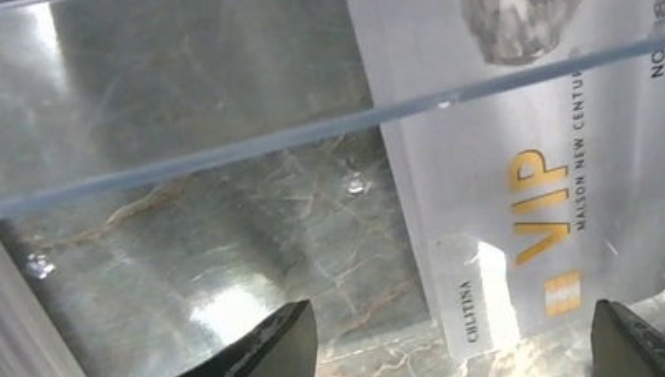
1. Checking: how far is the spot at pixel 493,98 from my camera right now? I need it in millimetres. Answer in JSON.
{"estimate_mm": 130}
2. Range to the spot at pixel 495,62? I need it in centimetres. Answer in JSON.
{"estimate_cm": 12.4}
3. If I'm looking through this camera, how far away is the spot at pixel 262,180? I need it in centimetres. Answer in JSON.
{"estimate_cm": 14.6}
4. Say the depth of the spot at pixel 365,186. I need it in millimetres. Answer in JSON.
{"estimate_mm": 150}
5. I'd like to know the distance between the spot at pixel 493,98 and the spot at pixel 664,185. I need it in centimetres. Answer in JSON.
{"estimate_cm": 5.9}
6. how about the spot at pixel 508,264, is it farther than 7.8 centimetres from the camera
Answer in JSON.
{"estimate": true}
